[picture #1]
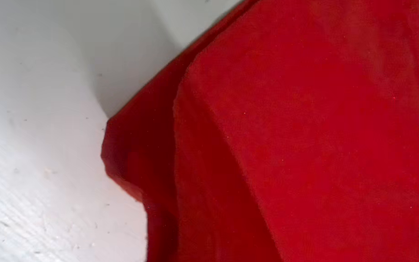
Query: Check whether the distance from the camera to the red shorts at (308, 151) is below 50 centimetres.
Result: yep
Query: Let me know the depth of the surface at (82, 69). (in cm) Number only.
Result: 14.0
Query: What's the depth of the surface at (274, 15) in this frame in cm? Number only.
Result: 18.9
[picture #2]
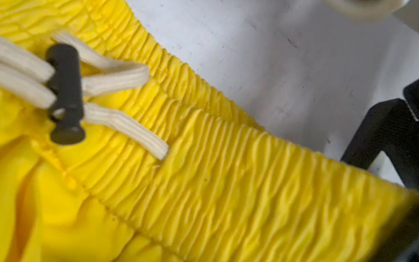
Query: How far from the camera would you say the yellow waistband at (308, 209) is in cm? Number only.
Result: 10.8
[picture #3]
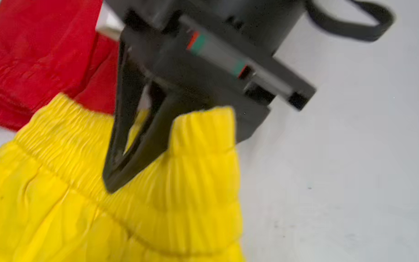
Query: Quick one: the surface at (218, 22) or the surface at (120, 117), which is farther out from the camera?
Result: surface at (120, 117)
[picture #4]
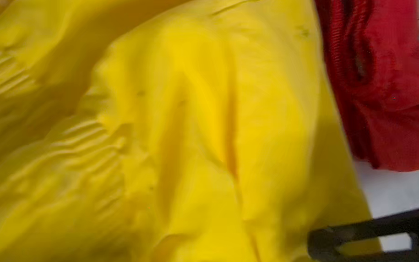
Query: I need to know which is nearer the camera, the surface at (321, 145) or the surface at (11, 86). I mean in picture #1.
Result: surface at (11, 86)
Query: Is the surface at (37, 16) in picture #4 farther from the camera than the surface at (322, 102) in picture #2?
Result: nope
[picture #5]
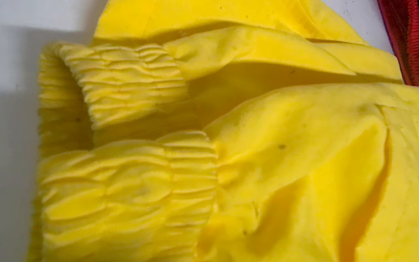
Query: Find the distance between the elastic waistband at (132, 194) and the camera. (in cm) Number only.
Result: 8.4
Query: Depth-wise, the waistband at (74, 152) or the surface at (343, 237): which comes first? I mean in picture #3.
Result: surface at (343, 237)
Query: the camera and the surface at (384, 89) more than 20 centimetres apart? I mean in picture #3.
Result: yep
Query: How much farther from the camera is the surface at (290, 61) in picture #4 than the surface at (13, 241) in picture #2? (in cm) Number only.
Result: 13.1
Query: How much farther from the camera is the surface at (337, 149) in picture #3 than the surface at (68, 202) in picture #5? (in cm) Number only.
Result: 14.4
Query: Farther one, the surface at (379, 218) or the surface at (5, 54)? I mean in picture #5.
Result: surface at (379, 218)
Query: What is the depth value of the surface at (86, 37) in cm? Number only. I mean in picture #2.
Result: 10.5
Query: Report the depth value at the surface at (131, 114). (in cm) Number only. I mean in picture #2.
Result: 10.7
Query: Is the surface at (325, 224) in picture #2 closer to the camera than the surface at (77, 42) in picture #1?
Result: yep
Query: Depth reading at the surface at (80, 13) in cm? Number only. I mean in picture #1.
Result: 13.3
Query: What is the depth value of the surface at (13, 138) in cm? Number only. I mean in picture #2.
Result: 8.5
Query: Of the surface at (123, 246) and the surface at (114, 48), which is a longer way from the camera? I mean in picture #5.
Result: surface at (114, 48)
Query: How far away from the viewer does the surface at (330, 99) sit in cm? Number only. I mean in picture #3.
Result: 24.7
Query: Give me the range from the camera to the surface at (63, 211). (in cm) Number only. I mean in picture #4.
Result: 8.6
